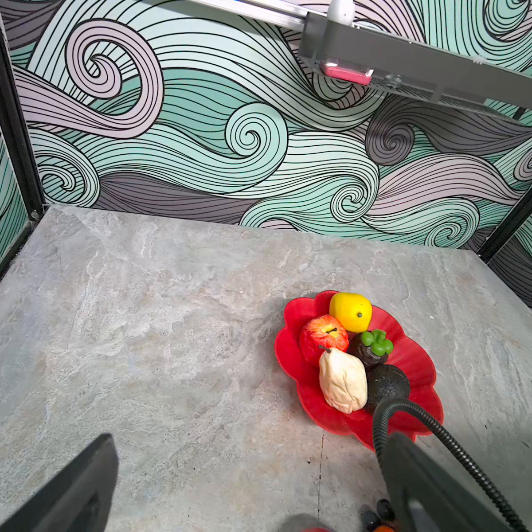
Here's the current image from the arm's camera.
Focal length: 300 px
- which way do i move the gripper sideways to get away from the dark green-topped fruit at pixel 369,348?
- Left.
- Keeping the camera still, which direction would the yellow lemon have to move to be centred left-to-right in the image? Answer left or right.
- Left.
- Which side of the jaws is the red apple on in the picture, left or right?
- Right.
